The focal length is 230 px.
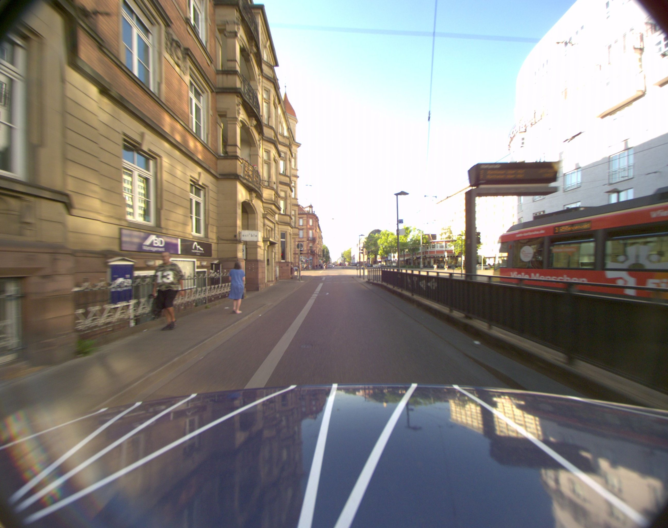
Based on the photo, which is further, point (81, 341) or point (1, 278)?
point (81, 341)

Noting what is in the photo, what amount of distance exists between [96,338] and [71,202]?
274 cm

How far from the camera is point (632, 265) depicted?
6.36 metres

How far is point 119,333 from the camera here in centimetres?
552

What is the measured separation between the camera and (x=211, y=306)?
995 cm

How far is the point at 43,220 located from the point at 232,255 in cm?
721

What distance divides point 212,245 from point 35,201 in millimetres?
7054

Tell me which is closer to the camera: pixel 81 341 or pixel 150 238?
pixel 81 341

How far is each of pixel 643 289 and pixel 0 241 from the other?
12845mm

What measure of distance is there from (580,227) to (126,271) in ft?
44.5

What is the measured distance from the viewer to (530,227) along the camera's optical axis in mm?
9984

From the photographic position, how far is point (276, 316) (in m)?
7.93

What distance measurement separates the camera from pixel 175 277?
209 inches

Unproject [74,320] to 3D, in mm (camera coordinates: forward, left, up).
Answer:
(3959, 4404, -909)

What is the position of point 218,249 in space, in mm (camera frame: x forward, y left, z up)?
(10665, 5328, 777)

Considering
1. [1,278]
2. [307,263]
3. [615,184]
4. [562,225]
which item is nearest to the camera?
[1,278]

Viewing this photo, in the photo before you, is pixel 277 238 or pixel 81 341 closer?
pixel 81 341

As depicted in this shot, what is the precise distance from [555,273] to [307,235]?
209 feet

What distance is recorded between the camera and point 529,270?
9.80m

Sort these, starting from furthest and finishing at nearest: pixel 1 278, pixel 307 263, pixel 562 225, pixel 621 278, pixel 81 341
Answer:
pixel 307 263
pixel 562 225
pixel 621 278
pixel 81 341
pixel 1 278

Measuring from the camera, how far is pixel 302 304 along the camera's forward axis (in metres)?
9.90

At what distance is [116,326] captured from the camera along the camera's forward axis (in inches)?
184

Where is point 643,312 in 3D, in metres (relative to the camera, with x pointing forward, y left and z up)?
(6.18, -8.11, -1.21)
